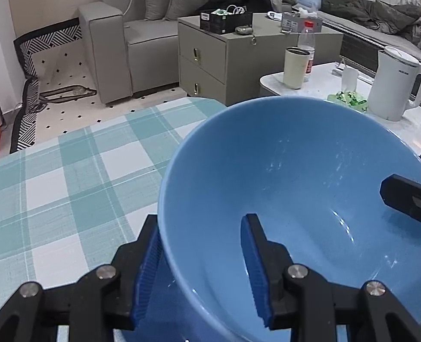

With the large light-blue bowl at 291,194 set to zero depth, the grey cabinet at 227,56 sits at 69 cm.
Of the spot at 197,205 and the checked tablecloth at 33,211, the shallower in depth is the spot at 197,205.
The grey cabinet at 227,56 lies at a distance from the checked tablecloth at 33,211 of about 79 cm.
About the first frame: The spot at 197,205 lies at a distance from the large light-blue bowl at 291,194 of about 8 cm.
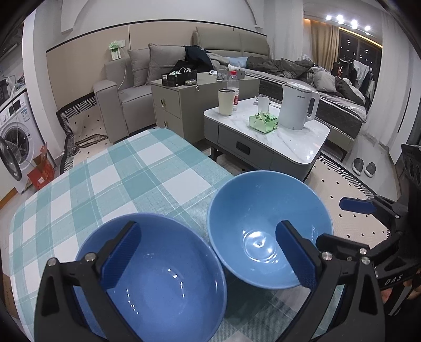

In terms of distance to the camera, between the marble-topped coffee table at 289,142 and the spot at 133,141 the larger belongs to the marble-topped coffee table at 289,142.
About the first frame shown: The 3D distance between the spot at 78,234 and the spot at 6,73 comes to 144 cm.
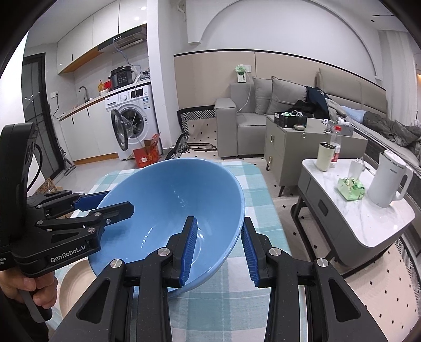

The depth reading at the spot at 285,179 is 97 cm.
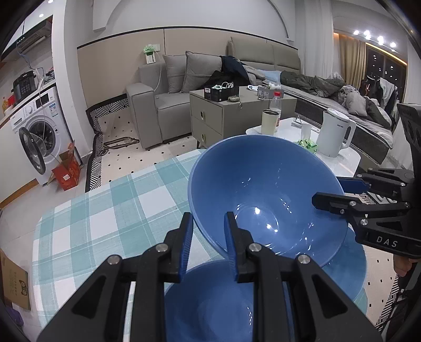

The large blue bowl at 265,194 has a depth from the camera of 21 cm.
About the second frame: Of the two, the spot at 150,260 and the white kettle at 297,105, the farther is the white kettle at 297,105.
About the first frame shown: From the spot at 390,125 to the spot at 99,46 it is 132 cm.
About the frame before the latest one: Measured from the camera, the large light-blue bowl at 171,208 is 21 cm away.
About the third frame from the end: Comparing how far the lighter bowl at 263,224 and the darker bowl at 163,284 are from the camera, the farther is the lighter bowl.
